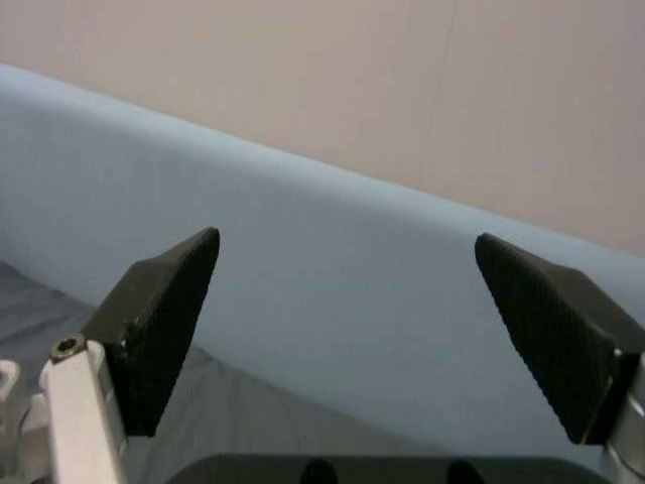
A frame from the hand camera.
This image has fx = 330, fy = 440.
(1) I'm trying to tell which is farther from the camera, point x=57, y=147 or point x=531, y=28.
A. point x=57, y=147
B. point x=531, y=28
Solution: A
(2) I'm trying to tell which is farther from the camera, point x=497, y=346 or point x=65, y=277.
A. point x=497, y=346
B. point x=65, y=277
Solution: B
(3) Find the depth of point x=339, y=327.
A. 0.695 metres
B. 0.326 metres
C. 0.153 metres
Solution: A
